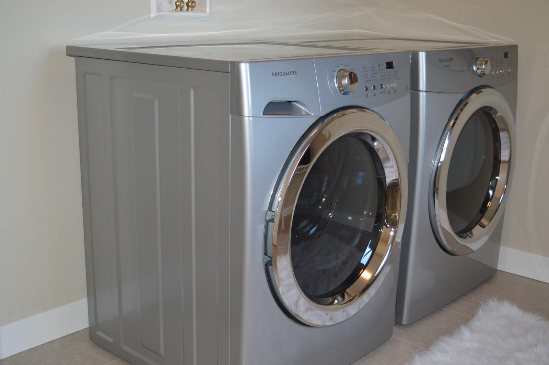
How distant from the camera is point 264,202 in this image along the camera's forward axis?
1.16 metres

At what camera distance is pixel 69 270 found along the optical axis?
5.50ft

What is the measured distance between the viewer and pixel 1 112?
144cm

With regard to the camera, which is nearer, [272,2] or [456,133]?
[456,133]

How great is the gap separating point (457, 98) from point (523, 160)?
688mm

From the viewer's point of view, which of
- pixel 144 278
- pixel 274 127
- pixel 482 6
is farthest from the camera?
pixel 482 6

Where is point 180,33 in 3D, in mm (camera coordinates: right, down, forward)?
(-331, -525, 1847)

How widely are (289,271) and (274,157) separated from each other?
27 centimetres

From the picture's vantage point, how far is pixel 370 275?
1.50 meters

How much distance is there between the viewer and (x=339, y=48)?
5.19ft

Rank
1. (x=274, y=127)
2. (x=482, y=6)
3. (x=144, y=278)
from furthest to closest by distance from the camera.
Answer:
(x=482, y=6) → (x=144, y=278) → (x=274, y=127)

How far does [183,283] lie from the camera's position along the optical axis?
133 centimetres

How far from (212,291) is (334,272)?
369 mm

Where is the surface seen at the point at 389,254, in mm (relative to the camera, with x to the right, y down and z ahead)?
(337, 209, 1528)

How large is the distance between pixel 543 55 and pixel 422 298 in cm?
108

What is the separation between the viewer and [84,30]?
1.58 metres

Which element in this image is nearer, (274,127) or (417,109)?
(274,127)

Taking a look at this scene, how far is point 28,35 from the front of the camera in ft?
4.77

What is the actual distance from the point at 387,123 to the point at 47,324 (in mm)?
1206

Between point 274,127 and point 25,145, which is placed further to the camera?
point 25,145

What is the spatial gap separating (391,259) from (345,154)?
14.8 inches

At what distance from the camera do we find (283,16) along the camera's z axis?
2.27 meters

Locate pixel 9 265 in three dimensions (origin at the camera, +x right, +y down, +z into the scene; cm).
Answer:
(-77, 24, 153)
